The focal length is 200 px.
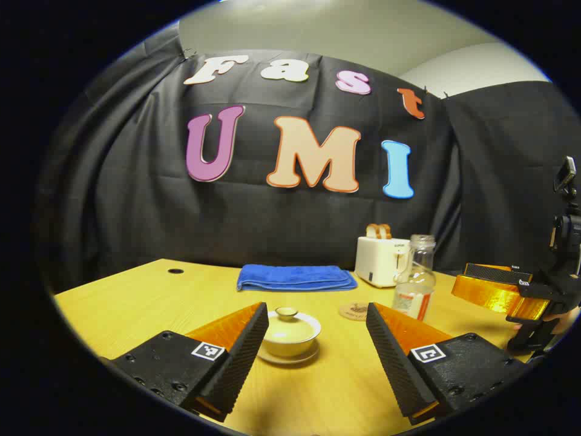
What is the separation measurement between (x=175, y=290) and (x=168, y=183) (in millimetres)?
476

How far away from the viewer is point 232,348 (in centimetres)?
7.4

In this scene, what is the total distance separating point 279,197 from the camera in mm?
678

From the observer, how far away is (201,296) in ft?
1.233

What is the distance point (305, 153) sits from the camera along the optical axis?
67.1 centimetres

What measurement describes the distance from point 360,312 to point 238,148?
68.7cm

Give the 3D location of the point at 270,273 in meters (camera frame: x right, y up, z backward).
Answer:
(-0.065, -0.194, -0.579)

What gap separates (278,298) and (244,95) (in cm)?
85.9

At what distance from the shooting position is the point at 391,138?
70.3 cm

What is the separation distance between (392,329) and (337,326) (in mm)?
230

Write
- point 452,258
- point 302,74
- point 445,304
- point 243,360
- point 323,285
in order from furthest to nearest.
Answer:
point 302,74, point 452,258, point 323,285, point 445,304, point 243,360

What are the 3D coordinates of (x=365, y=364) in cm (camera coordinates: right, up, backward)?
(8.1, -20.2, -15.5)

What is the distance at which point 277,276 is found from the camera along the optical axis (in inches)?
21.95

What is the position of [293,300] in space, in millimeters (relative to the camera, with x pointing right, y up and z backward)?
(2, -217, -412)

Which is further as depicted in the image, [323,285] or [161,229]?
[161,229]

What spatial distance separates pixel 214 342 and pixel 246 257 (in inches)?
24.32

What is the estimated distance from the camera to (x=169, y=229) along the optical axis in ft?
2.123

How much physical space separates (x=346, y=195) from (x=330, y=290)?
15.64 inches

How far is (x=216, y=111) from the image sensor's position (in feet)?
2.112

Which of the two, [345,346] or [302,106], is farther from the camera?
[302,106]

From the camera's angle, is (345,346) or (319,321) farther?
(319,321)

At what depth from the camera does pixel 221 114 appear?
569mm

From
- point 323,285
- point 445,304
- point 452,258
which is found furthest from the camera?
point 452,258
